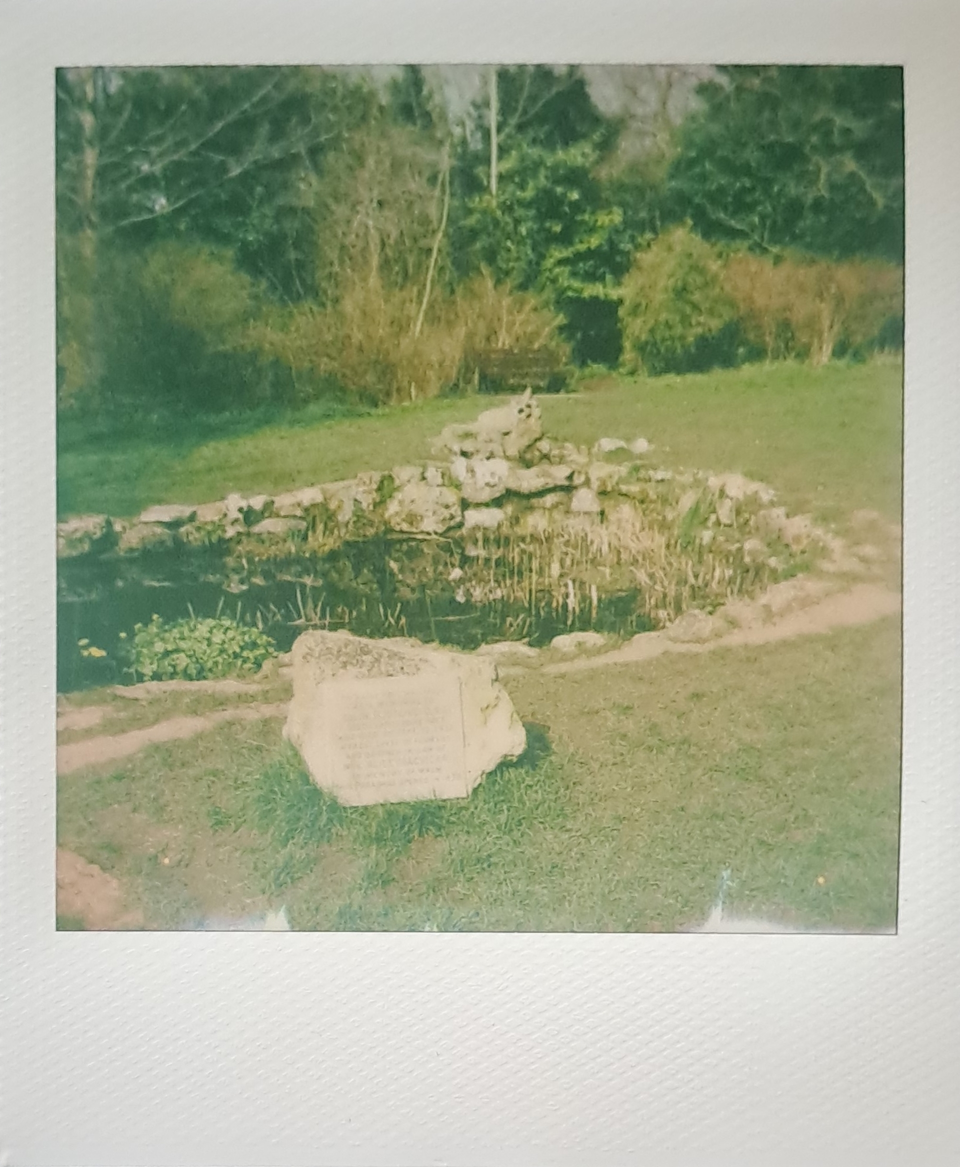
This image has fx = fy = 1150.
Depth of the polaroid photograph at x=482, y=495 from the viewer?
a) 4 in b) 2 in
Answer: a
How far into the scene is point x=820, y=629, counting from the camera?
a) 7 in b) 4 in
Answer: b
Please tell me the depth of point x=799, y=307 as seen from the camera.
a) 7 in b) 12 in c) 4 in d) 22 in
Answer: c
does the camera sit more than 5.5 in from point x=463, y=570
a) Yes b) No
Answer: b
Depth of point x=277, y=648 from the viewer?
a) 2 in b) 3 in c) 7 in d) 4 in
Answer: d
